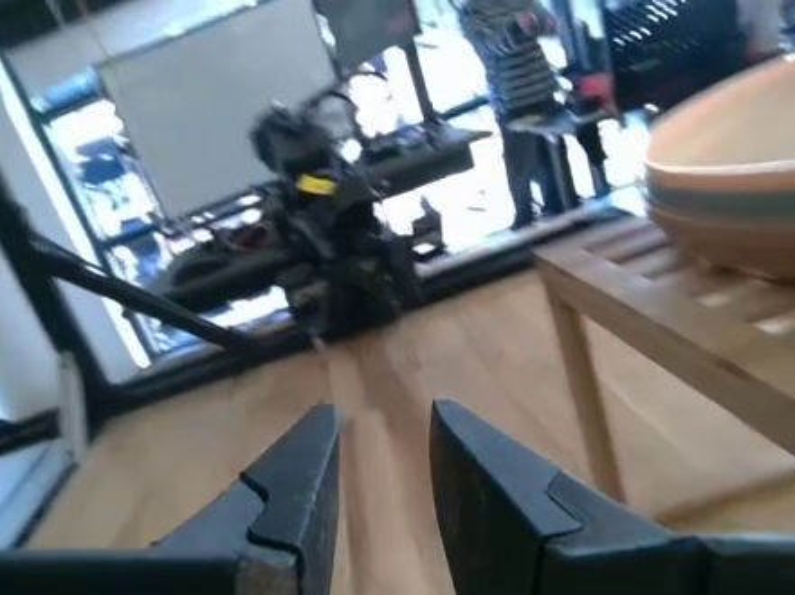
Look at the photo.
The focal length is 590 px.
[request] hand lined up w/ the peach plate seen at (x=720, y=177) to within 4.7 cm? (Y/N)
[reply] N
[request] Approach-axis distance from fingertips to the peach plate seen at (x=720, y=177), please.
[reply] 81 mm
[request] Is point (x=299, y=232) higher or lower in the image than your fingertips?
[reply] higher
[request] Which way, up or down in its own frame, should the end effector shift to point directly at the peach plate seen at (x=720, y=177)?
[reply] up
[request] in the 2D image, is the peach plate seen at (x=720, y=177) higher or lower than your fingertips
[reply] higher
